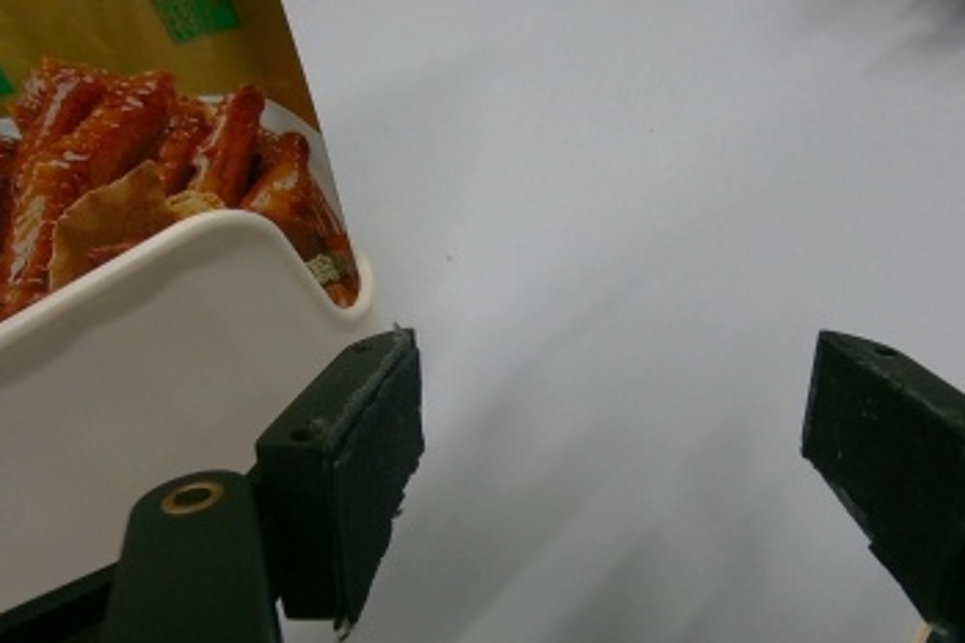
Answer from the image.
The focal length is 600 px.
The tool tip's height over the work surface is 0.06 m.
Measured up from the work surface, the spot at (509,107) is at 0.00 m.
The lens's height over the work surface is 0.15 m.
